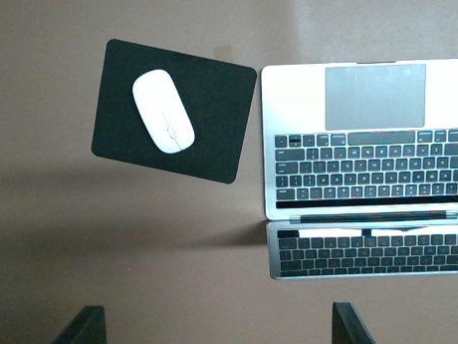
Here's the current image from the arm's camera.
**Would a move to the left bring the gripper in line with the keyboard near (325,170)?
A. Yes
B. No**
B. No

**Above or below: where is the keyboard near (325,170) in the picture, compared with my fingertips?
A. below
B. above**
B. above

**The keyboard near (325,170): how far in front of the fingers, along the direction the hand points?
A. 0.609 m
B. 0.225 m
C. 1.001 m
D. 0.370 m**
D. 0.370 m

